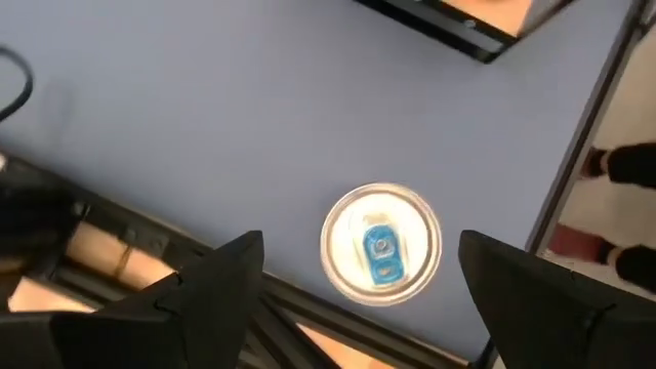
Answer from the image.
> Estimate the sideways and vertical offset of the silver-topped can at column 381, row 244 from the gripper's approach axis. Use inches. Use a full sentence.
The sideways and vertical offset from the gripper's axis to the silver-topped can at column 381, row 244 is 1.2 inches to the right and 3.3 inches down.
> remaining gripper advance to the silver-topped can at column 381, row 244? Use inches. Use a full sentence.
Depth-wise, along the approach, the silver-topped can at column 381, row 244 lies in front of the fingers by 5.8 inches.
